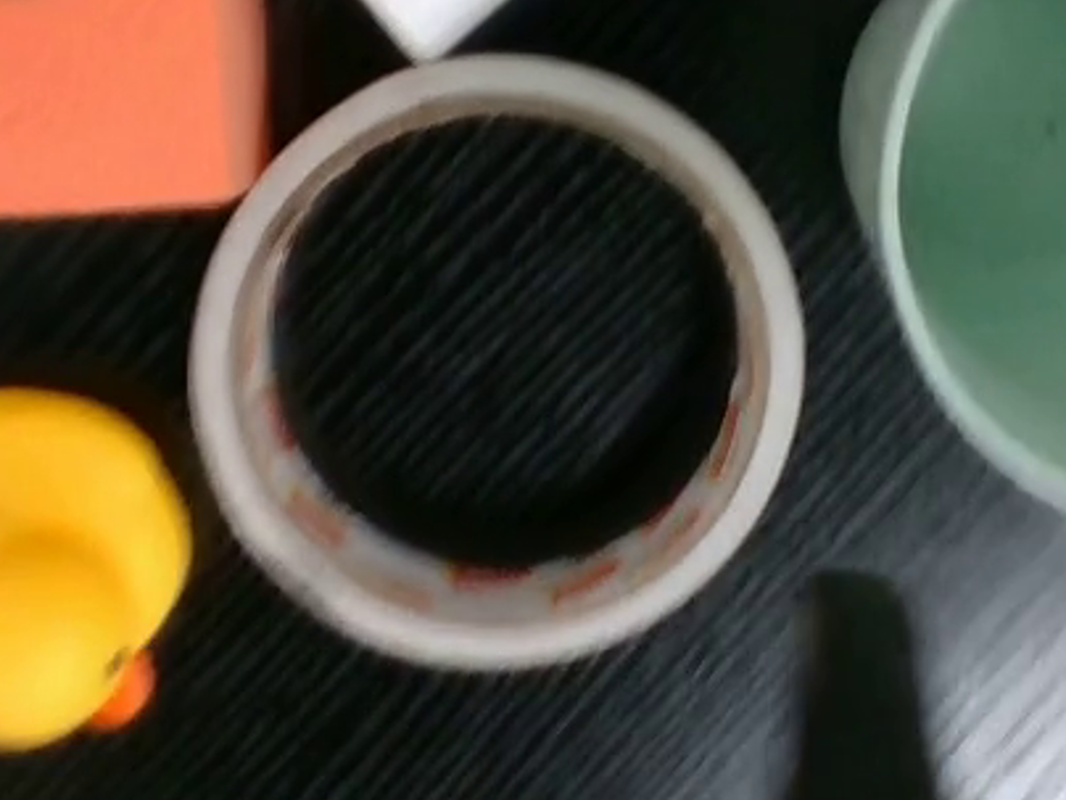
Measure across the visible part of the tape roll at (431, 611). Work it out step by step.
Real span ≈ 9.5 cm
Opposite edges: (336, 624), (660, 104)
Span in pixels = √((660 − 336)² + (624 − 104)²) = 613 px
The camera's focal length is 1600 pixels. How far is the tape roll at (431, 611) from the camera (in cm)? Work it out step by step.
Depth = focal length × real span ÷ span in pixels = 1600 × 9.5 ÷ 613 = 24.8 cm
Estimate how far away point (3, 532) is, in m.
0.234
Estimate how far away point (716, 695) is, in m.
0.271
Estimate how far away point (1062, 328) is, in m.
0.244
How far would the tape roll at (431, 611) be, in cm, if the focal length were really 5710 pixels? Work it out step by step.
Depth = focal length × real span ÷ span in pixels = 5710 × 9.5 ÷ 613 = 88.5 cm
